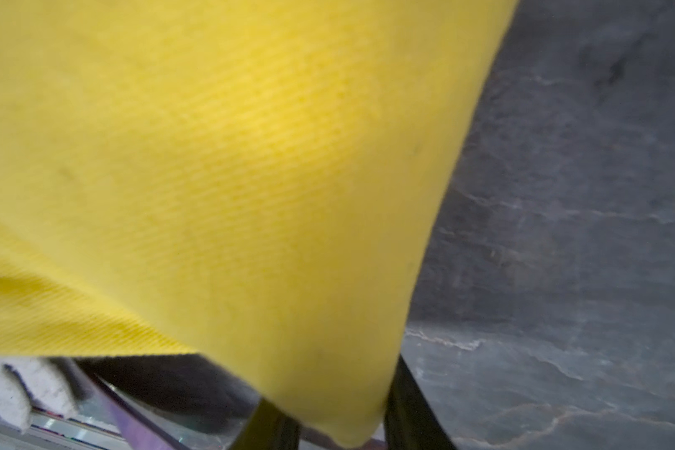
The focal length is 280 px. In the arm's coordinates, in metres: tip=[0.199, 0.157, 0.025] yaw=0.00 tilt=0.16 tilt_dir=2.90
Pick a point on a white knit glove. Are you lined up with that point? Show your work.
White knit glove: at (15, 381)
Going straight down, the gripper lands at: (339, 365)
Offset right in the image ≈ -0.186 m
Offset up in the image ≈ -0.065 m
Image right, in the arm's axes = (cos(yaw), sin(yaw)) = (cos(0.00), sin(0.00)) = (1.000, 0.000)
Image up, in the arm's axes = (-sin(yaw), cos(yaw)) = (0.000, 1.000)
Move = offset right × image right + offset up × image up = -0.186 × (1.000, 0.000) + (-0.065) × (0.000, 1.000) = (-0.186, -0.065) m
New position = tip + move = (0.199, 0.157) + (-0.186, -0.065) = (0.013, 0.092) m
Length of the move = √((-0.186)² + (-0.065)²) = 0.197 m
Lined up (within 0.02 m)? 0.197 ≥ 0.02, so no
